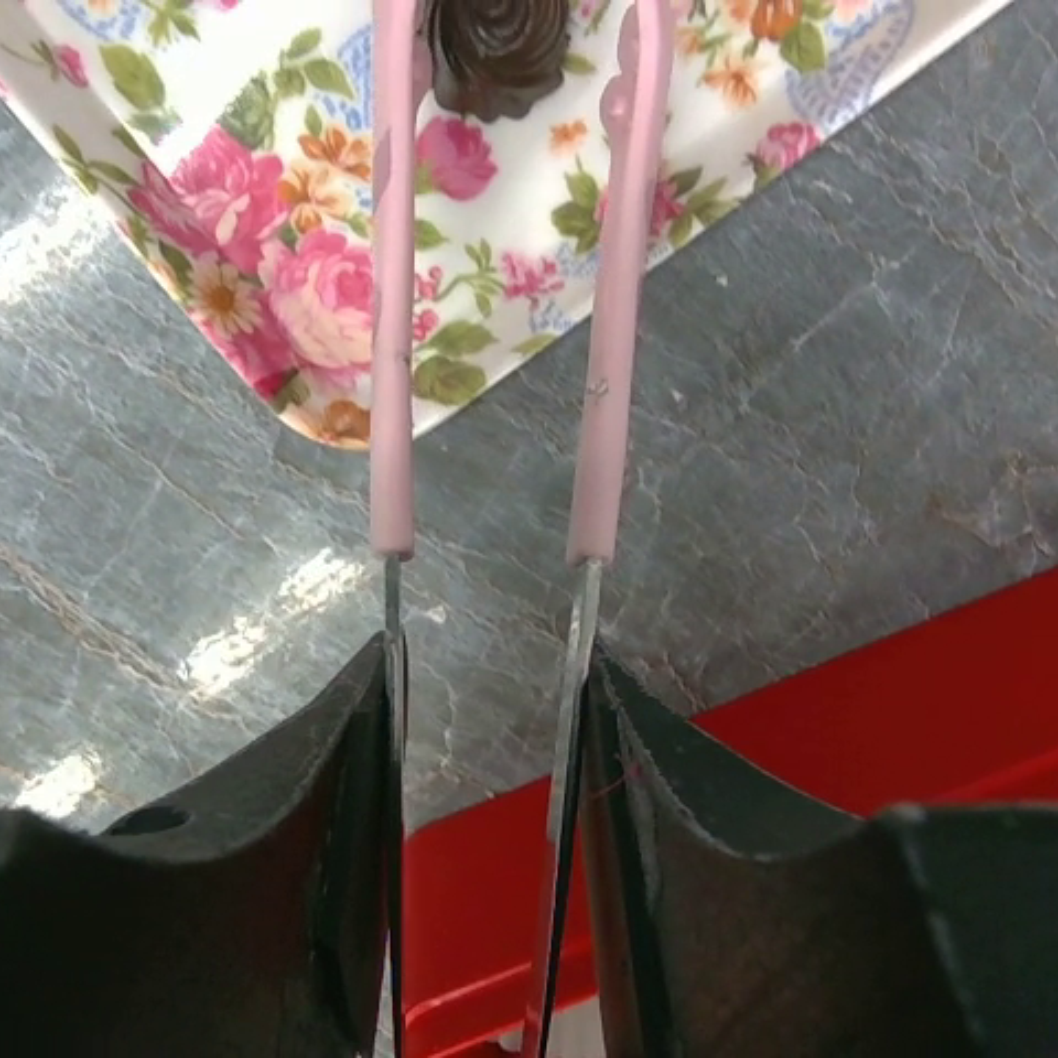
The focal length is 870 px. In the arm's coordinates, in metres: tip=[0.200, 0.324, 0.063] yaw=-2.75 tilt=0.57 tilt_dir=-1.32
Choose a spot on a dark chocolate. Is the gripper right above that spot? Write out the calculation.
Dark chocolate: pixel (490, 56)
Going straight down, the gripper lands at: (470, 558)
Gap right in the picture ≈ 0.005 m
Gap up in the picture ≈ 0.101 m
Picture right, in the arm's axes = (cos(yaw), sin(yaw)) = (cos(-2.75), sin(-2.75)) = (-0.924, -0.382)
Picture up, in the arm's axes = (-sin(yaw), cos(yaw)) = (0.382, -0.924)
Move = gap right × picture right + gap up × picture up = 0.005 × (-0.924, -0.382) + 0.101 × (0.382, -0.924) = (0.034, -0.095) m
Goal = tip + move = (0.200, 0.324) + (0.034, -0.095) = (0.234, 0.229) m
Distance to move = √(0.034² + (-0.095)²) = 0.101 m
Lined up (within 0.02 m)? 0.101 ≥ 0.02, so no
